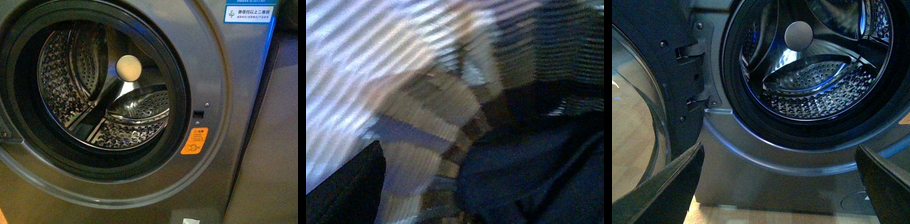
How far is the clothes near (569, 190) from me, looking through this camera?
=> 302 millimetres
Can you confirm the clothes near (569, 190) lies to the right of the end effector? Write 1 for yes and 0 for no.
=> 1
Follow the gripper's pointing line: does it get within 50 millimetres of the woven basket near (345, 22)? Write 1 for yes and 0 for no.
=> 0
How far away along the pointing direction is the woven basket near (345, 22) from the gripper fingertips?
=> 54 millimetres
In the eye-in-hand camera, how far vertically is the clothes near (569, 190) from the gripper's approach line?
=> Down 177 millimetres
